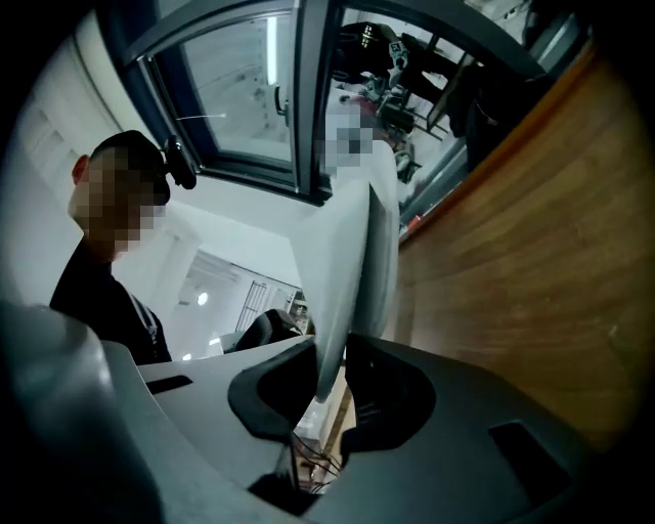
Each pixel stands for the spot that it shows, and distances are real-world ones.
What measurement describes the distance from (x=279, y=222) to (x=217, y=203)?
17.59 inches

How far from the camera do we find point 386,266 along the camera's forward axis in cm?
9.9

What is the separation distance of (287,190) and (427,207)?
0.789 m

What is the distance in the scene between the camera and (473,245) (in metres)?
0.128

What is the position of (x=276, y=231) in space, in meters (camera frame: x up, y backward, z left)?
(0.154, -0.810, 0.309)

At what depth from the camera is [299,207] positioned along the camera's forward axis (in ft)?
2.840

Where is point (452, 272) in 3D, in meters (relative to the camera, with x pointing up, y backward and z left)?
(-0.014, -0.149, -0.134)

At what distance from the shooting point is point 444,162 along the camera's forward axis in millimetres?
551

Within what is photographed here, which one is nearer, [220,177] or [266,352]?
[266,352]

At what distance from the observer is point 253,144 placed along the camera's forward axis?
87.1 centimetres

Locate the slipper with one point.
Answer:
[353, 257]

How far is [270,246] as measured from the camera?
1.033 m

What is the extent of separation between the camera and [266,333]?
6.15 inches

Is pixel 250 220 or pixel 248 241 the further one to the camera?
pixel 248 241

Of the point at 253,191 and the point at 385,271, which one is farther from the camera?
the point at 253,191

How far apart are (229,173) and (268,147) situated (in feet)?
1.035

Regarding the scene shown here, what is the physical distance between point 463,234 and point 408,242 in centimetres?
11.3

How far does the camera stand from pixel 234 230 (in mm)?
956
